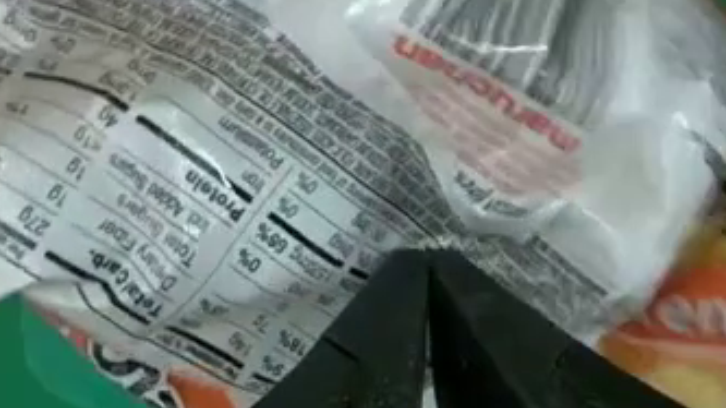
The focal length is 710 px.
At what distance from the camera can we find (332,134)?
10.7cm

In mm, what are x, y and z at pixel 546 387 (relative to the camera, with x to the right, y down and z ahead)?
(17, 17, 66)

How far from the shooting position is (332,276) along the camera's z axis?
112mm

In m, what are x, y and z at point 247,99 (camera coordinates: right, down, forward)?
(-0.017, -0.016, 0.105)

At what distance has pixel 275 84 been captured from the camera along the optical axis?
0.344 ft

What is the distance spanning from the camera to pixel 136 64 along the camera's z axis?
10.3cm

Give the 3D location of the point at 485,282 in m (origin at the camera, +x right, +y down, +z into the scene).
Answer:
(0.016, 0.010, 0.093)

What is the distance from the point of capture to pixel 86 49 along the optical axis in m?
0.103

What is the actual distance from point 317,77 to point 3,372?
0.590ft

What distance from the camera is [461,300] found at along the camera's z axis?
8.7 cm

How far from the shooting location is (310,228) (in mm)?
109

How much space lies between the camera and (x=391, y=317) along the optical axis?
0.081 meters

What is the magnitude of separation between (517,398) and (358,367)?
1.5 centimetres

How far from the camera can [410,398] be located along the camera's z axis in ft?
0.214
